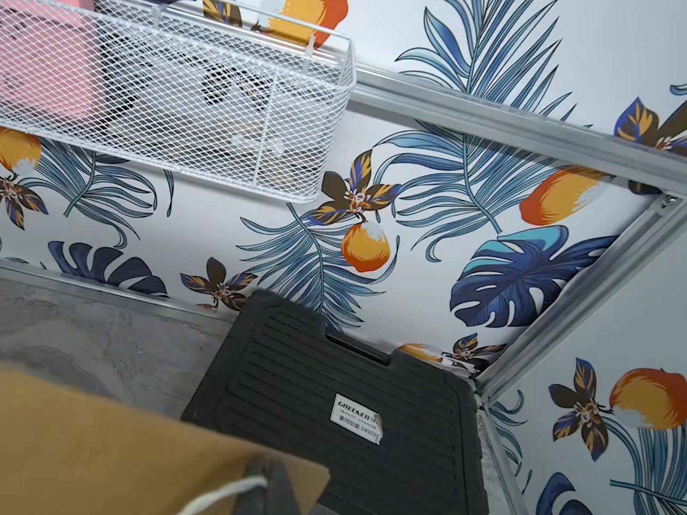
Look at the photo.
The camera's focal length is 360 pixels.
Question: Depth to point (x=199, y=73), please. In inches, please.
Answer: It's 11.9 inches away.

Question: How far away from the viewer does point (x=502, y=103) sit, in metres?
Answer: About 0.463 metres.

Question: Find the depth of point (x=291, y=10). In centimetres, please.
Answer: Close to 37.8 centimetres.

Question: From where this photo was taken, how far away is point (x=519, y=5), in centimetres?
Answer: I'd say 41.4 centimetres.

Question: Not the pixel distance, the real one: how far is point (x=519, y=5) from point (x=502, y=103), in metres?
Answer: I get 0.086 metres.

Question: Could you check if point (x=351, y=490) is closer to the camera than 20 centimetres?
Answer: No.

